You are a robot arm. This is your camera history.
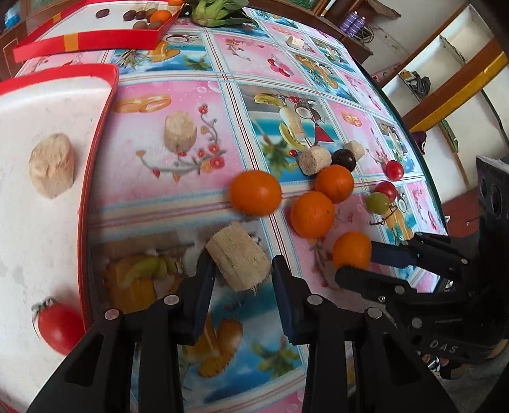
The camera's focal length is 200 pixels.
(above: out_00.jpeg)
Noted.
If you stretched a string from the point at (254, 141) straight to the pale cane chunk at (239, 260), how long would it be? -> My estimate is 114mm.
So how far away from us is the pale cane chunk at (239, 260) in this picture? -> The camera is 106mm from the pale cane chunk at (239, 260).
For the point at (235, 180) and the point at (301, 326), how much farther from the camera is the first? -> The gap is 71mm.
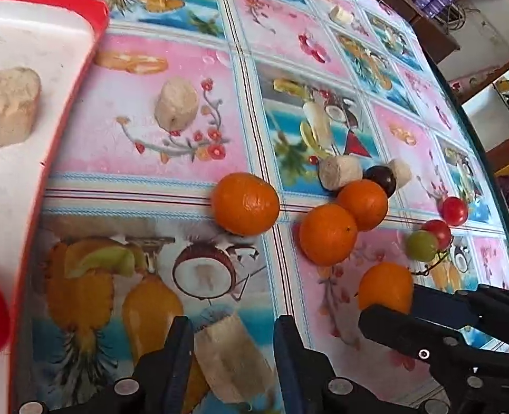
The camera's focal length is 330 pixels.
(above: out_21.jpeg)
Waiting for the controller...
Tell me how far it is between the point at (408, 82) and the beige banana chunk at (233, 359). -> Looks like 486mm.
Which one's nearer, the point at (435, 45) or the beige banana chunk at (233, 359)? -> Pretty sure it's the beige banana chunk at (233, 359).
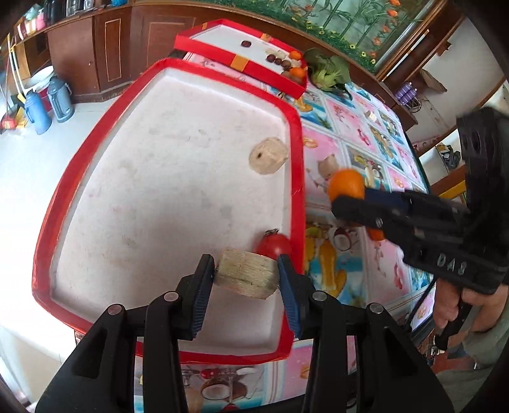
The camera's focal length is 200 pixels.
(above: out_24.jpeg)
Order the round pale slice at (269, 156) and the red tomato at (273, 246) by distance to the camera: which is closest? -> The nearer one is the red tomato.
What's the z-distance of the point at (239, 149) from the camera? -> About 210mm.
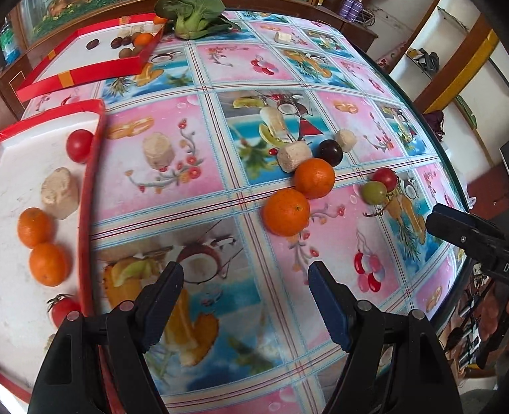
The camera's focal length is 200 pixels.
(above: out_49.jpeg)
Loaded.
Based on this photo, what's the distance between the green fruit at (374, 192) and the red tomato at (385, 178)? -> Roughly 29mm in a straight line.
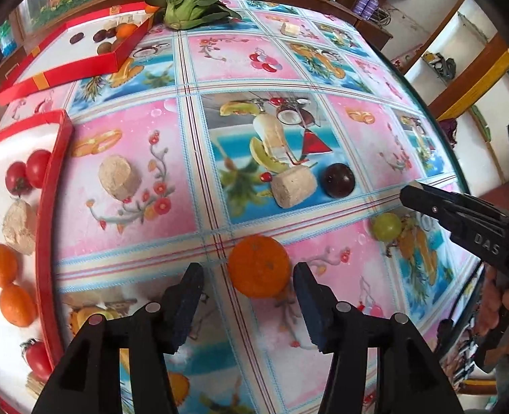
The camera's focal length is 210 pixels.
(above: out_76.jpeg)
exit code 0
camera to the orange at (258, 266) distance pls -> It's roughly 117mm from the lens.
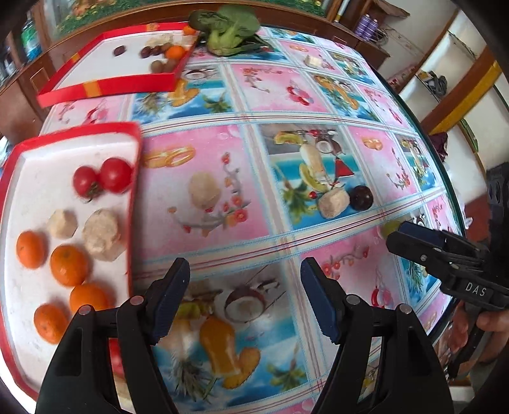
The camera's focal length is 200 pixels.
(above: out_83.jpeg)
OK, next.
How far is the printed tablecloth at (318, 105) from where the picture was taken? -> Close to 252mm.
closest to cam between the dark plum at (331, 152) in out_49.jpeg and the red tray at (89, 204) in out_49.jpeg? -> The red tray is closer.
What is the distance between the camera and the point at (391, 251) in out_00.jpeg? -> It's 134mm away.
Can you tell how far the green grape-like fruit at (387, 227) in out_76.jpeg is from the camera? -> I'd say 146mm.
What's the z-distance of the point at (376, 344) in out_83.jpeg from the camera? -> It's 141mm away.
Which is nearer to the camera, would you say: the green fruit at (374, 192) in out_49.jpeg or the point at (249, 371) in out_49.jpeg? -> The point at (249, 371) in out_49.jpeg is closer.
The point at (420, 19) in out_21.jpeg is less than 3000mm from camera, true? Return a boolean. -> True
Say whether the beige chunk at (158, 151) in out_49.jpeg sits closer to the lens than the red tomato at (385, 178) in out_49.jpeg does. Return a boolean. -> True
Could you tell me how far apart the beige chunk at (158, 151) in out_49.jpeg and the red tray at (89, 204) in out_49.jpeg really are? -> Around 74mm.
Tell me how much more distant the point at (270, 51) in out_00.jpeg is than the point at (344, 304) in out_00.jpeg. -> That's about 114mm.
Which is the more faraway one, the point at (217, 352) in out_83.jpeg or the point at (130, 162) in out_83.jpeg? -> The point at (130, 162) in out_83.jpeg, it's more distant.
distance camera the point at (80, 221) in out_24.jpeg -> The point at (80, 221) in out_24.jpeg sits about 118mm away.
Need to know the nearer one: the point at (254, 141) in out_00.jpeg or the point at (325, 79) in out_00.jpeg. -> the point at (254, 141) in out_00.jpeg
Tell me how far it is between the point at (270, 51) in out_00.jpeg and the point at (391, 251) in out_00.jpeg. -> Straight line: 335mm.
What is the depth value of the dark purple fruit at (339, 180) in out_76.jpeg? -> Close to 147mm.
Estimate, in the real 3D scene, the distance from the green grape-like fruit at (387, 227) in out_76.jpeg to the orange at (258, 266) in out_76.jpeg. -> They're about 113mm apart.
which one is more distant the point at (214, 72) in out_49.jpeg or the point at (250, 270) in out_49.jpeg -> My answer is the point at (214, 72) in out_49.jpeg.
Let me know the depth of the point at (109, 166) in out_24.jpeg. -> I'd say 145mm.
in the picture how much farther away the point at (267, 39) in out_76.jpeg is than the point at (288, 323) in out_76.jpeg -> Close to 120mm.
